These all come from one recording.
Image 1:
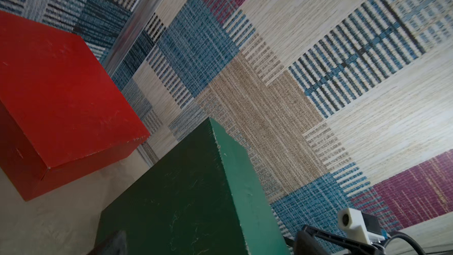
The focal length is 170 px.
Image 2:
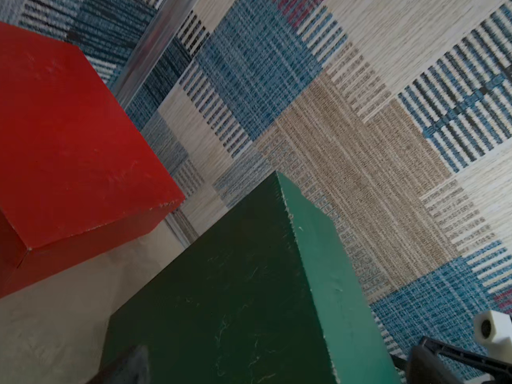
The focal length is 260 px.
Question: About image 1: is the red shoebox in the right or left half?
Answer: left

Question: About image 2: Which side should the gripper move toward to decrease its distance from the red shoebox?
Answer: left

